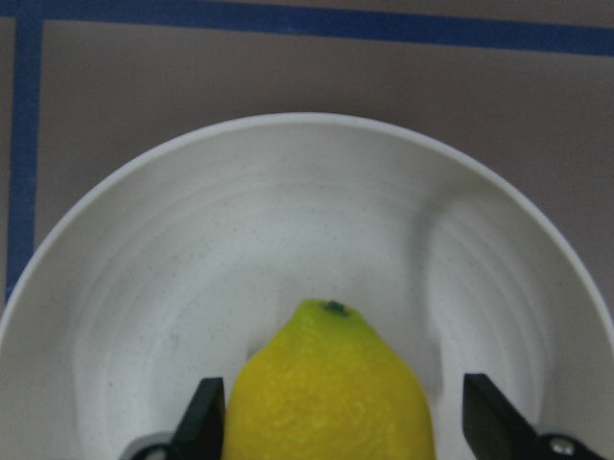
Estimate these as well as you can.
1. How long would a straight line from the surface at x=422, y=118 to the surface at x=409, y=317 be? Round it.
About 0.07 m.
2. How far away from the viewer does the surface at x=495, y=317 sit? Round it.
About 0.15 m.
3. What distance is there between the surface at x=501, y=401 and the surface at x=495, y=317? Round it.
About 0.03 m.
4. What's the length of the vector from the surface at x=479, y=396 to the surface at x=259, y=30? Round it.
About 0.14 m.
5. How far back is the surface at x=422, y=118 relative to the surface at x=501, y=401, as seen by the camera? Round it.
About 0.03 m.
6. Find the distance between the surface at x=409, y=317 and the camera. Round it.
About 0.16 m.
7. From where the camera is, is the surface at x=259, y=30 the more distant one compared to the surface at x=479, y=396? Write 1 for yes and 0 for no.
1
